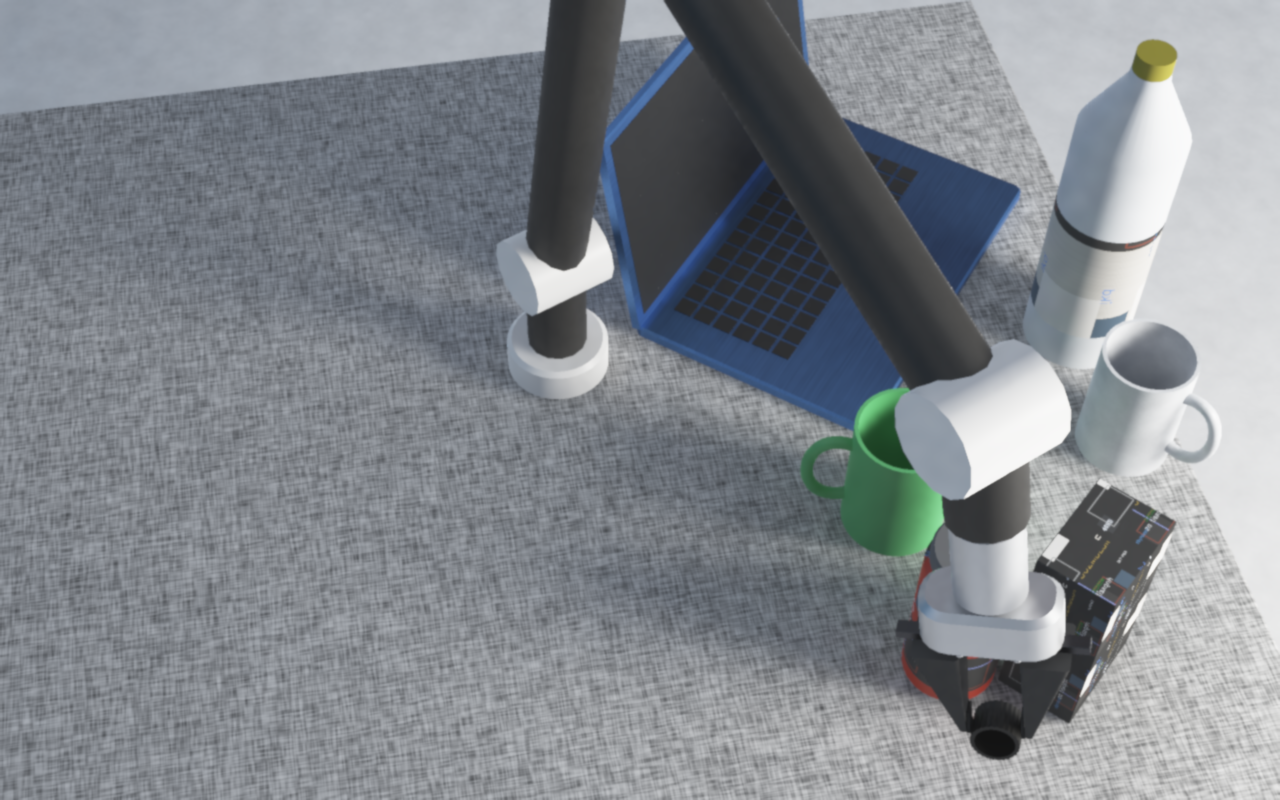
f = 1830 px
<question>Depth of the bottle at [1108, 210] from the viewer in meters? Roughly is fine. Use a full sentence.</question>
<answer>The bottle at [1108, 210] has a depth from the camera of 1.4 m.</answer>
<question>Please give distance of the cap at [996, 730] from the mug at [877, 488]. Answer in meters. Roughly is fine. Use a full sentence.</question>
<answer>Taking depth into account, the cap at [996, 730] and the mug at [877, 488] are 0.3 m apart.</answer>
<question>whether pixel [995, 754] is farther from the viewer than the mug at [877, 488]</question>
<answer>no</answer>
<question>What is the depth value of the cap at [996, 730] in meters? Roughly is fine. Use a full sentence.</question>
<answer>The z-distance from the camera to the cap at [996, 730] is 1.2 m.</answer>
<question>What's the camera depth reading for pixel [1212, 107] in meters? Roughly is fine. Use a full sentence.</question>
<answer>The z-distance from the camera to pixel [1212, 107] is 2.9 m.</answer>
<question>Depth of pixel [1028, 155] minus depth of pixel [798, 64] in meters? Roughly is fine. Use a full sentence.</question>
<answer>Along the depth axis, pixel [1028, 155] lies beyond pixel [798, 64] by 0.7 m.</answer>
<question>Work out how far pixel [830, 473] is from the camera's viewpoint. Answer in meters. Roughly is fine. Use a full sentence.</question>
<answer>The distance between the lens and pixel [830, 473] is 1.5 m.</answer>
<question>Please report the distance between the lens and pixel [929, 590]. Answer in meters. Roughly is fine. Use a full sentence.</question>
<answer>In camera coordinates, pixel [929, 590] has a depth of 1.1 m.</answer>
